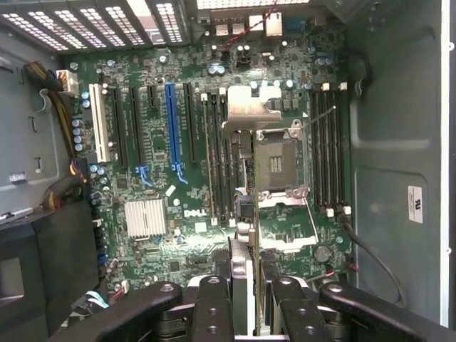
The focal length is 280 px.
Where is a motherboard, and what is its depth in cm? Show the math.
Position in the image: (173, 177)
Edges: (90, 174), (348, 145)
Size in the image = sqrt((348 - 90)^2 + (174 - 145)^2) = 260 px
Physical size ≈ 30.3 cm
Distance from the camera = focal length * physical size / size in the image = 280 * 30.3 / 260 = 32.6 cm
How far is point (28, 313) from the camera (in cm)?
21.2
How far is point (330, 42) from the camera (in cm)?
32.3
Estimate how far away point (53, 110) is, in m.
0.295
